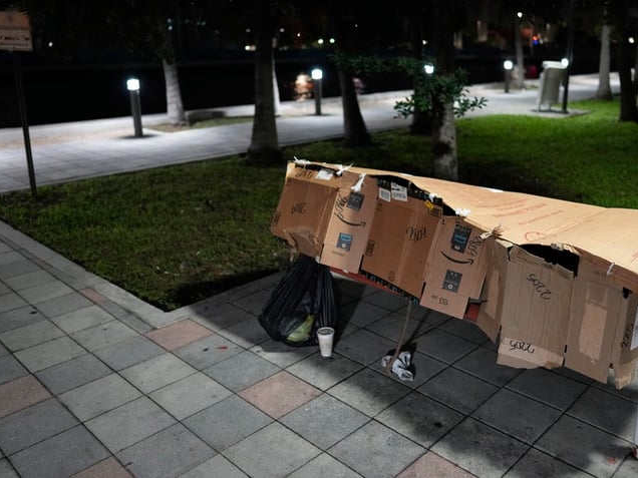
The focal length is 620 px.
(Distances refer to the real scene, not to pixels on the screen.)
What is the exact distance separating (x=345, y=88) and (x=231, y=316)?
991cm

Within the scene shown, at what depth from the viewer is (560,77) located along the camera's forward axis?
19854 millimetres

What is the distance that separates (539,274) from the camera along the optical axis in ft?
11.9

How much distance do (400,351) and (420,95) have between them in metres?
4.68

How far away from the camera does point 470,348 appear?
5187 mm

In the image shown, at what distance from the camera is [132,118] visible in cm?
1747

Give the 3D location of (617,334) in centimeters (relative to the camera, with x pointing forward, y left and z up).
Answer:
(338, -167, -53)

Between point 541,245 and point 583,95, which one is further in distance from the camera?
point 583,95

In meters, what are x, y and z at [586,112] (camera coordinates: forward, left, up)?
(19.86, -8.76, 4.14)

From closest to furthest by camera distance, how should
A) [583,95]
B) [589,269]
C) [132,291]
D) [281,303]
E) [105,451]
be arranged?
[589,269] → [105,451] → [281,303] → [132,291] → [583,95]

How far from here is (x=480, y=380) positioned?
4678 millimetres

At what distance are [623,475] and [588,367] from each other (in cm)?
70

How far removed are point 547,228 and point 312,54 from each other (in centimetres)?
6074

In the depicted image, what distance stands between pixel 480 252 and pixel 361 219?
3.31ft

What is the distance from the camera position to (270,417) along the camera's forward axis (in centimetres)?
433

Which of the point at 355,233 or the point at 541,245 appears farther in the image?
the point at 355,233

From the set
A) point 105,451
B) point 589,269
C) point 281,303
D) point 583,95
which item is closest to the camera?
point 589,269

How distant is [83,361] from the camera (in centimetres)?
529

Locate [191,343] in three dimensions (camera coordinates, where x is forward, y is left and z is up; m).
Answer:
(5.52, 1.11, -0.91)

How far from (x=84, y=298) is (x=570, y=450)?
4952 millimetres

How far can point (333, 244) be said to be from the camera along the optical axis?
185 inches

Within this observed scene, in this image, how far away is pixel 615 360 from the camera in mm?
3426

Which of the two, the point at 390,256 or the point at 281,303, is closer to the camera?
the point at 390,256
